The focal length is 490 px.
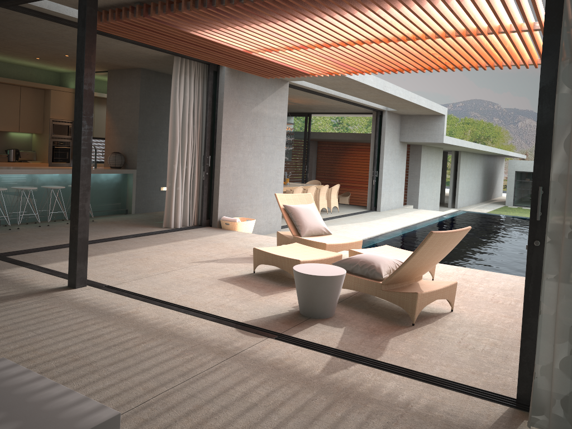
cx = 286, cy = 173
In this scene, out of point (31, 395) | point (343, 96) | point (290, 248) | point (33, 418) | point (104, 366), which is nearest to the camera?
point (33, 418)

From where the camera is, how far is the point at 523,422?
2669 mm

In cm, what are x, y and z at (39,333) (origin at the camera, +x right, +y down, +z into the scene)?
(-176, 115, 353)

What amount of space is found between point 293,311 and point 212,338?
99cm

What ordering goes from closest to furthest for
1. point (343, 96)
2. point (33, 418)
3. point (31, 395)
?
point (33, 418) → point (31, 395) → point (343, 96)

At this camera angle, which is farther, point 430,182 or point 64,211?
point 430,182

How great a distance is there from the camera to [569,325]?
2.40m

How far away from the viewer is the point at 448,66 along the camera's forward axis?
7.09 metres

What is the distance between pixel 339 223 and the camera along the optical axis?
12.6 metres

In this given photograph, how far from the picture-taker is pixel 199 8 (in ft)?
16.0

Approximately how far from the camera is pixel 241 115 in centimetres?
931

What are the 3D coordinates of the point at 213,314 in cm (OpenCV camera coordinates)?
(-61, 119, 413)

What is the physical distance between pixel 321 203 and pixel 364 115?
534 centimetres

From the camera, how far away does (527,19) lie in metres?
4.63

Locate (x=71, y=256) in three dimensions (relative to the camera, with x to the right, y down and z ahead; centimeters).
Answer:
(-203, 79, 469)

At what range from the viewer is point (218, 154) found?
889 centimetres

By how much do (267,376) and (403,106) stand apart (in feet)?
40.3

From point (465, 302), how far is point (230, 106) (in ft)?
18.1

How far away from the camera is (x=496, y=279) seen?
6.07m

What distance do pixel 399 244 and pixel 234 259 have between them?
183 inches

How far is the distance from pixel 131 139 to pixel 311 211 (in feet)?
15.7

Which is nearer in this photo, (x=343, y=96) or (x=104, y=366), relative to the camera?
(x=104, y=366)

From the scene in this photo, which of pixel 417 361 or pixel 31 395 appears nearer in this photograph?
pixel 31 395
